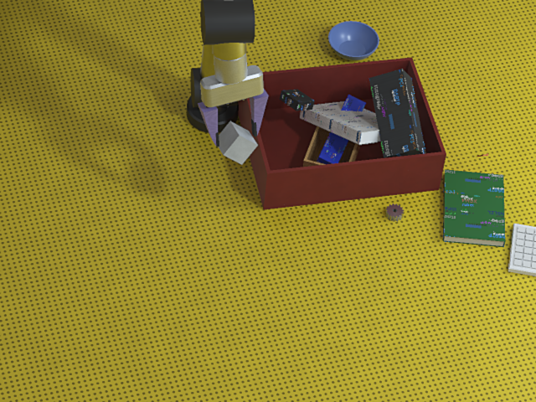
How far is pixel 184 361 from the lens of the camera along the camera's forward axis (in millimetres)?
3840

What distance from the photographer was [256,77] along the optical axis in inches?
148.40

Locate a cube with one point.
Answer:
(236, 142)

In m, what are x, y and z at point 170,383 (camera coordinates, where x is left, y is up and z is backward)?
(0.197, -0.370, -3.801)

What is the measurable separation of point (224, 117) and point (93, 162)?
0.31 m

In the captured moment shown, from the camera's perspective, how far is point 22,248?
400.2cm

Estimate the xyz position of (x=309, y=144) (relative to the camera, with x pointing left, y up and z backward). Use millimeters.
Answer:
(-94, 128, -4250)

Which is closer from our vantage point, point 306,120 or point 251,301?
point 251,301

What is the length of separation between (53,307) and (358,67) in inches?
35.82

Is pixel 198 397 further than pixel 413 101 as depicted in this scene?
No

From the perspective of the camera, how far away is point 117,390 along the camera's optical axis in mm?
3782

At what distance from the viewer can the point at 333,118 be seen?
13.639ft

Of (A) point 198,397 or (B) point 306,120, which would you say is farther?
(B) point 306,120

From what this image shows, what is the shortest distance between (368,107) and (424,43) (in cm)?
26.3

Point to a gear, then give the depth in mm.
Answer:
[394,213], 4119 mm

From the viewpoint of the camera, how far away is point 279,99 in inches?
169.02

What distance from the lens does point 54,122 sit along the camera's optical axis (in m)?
4.24

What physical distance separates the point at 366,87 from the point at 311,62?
6.79 inches

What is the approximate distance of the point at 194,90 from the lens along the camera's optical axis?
4.17 m
